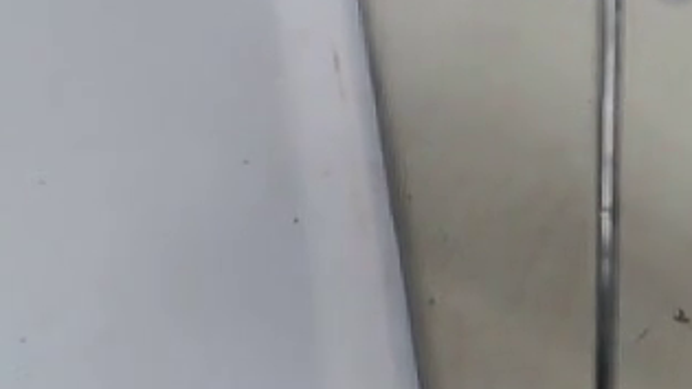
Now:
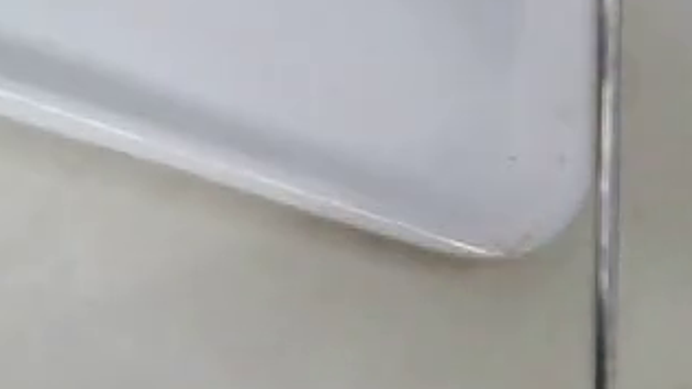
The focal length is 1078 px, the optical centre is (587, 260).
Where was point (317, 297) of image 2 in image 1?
out of view
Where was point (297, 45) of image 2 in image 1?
out of view
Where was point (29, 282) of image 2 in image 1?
out of view
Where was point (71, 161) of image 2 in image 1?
out of view
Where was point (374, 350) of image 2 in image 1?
out of view
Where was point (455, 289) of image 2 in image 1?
out of view
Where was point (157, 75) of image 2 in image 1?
out of view
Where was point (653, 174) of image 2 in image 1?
out of view
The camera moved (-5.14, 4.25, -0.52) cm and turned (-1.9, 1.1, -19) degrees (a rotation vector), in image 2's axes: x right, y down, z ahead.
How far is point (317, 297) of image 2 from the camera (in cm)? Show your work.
Match in image 1: out of view, so can't triangulate
Depth ≈ 20.6 cm
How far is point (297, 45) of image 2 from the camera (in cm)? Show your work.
Match in image 1: out of view, so can't triangulate
Depth ≈ 21.7 cm
